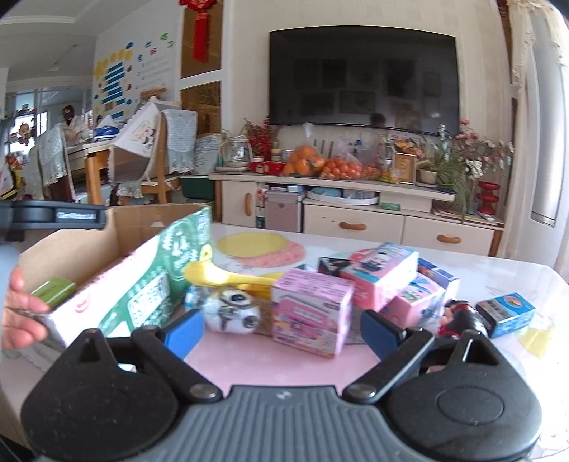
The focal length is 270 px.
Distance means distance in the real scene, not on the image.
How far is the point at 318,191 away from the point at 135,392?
1.419 metres

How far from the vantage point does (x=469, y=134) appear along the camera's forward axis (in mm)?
1193

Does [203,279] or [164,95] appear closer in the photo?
[203,279]

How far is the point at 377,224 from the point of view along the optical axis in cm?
129.0

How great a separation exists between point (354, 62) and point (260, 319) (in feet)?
5.077

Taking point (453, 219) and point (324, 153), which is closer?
point (453, 219)

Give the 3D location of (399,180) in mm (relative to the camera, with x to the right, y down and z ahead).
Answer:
(603, -274, 1303)

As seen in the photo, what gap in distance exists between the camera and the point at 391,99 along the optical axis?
4.247ft

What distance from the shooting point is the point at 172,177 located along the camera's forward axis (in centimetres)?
167.1

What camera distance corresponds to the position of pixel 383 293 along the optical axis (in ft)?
0.767

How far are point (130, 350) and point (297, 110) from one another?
161.8 cm

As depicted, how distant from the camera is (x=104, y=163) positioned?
1.392 m

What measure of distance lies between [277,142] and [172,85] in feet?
3.392

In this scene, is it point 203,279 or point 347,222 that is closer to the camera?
point 203,279

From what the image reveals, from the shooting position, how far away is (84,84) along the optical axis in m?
3.043

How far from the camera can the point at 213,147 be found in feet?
5.640

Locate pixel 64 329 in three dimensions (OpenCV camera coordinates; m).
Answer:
(-0.153, 0.065, 0.128)

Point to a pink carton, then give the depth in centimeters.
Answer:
[311,315], 22.6 centimeters
